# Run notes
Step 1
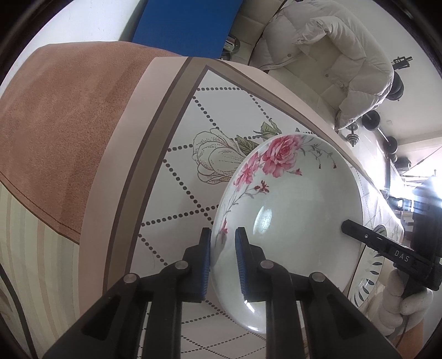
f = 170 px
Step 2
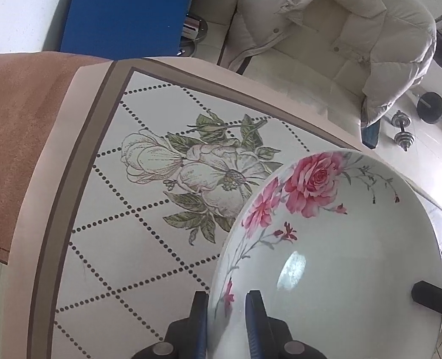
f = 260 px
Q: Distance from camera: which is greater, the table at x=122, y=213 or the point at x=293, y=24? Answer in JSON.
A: {"result": "point at x=293, y=24"}
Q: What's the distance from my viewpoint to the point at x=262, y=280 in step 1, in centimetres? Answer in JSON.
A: {"result_cm": 6.8}
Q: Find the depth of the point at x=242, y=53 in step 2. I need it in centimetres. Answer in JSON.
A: {"result_cm": 69.7}
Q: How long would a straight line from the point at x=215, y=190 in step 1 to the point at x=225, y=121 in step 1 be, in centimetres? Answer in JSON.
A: {"result_cm": 6.5}
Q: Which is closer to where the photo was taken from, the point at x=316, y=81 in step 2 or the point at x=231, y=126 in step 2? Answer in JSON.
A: {"result": "point at x=231, y=126 in step 2"}
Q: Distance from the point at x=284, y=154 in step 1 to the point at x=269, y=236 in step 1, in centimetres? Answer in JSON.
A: {"result_cm": 7.1}
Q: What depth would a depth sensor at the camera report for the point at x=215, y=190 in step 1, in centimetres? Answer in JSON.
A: {"result_cm": 14.4}
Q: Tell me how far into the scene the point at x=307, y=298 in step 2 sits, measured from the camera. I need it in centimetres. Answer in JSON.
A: {"result_cm": 13.5}
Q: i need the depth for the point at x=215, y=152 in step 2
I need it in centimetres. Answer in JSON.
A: {"result_cm": 22.9}
